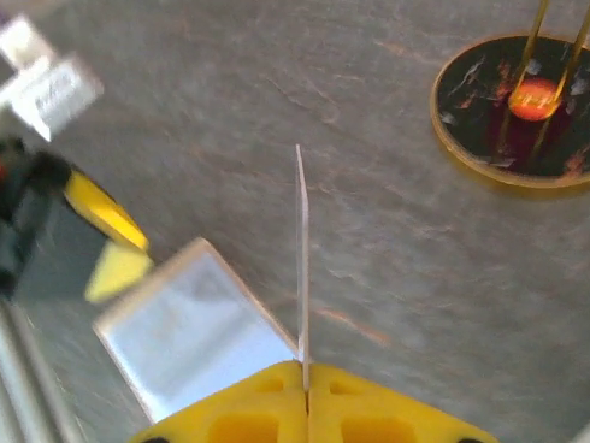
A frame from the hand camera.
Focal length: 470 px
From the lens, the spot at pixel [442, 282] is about 12.7 inches away.
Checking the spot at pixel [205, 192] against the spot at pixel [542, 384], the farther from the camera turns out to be the spot at pixel [205, 192].
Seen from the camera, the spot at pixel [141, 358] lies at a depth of 13.2 inches.
